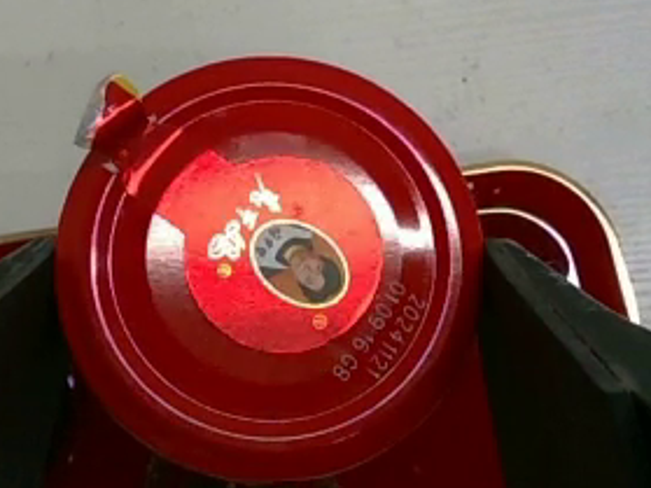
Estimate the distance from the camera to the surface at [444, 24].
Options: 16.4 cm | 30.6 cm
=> 30.6 cm
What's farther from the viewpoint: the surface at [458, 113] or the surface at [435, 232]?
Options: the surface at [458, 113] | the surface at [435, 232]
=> the surface at [458, 113]
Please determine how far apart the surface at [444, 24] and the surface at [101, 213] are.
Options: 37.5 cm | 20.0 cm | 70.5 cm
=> 20.0 cm
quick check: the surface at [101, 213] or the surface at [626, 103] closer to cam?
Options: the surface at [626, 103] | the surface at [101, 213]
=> the surface at [101, 213]
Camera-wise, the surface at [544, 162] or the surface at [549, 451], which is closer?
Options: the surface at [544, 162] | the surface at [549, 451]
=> the surface at [549, 451]
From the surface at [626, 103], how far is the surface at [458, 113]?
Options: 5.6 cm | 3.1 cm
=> 5.6 cm
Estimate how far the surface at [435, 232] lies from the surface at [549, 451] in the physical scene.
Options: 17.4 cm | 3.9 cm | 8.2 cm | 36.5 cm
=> 3.9 cm
